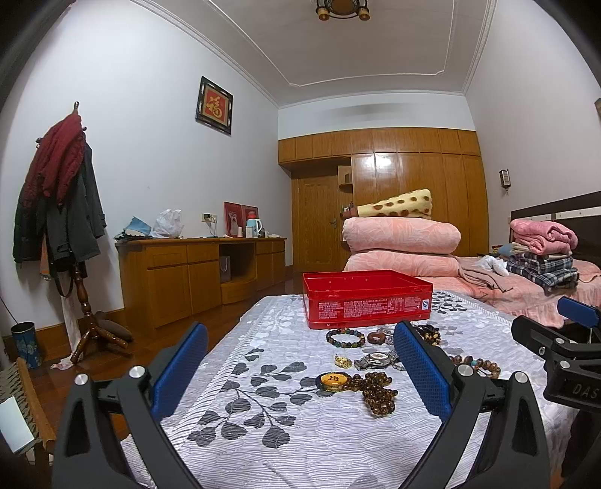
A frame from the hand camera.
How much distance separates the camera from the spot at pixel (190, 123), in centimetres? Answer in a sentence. Measured from the camera, the spot at pixel (190, 123) is 200.2cm away.
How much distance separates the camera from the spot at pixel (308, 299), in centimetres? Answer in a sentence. Measured from the camera, the spot at pixel (308, 299) is 39.0cm away.
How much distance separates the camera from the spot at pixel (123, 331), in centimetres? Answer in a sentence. Measured from the camera, the spot at pixel (123, 331) is 115.2cm away.
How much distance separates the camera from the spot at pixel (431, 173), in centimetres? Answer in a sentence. Measured from the camera, the spot at pixel (431, 173) is 305.4cm away.
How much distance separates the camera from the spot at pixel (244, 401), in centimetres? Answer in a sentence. Measured from the camera, the spot at pixel (244, 401) is 18.7cm away.
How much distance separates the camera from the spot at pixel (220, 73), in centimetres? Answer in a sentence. Measured from the camera, the spot at pixel (220, 73) is 224.4cm away.
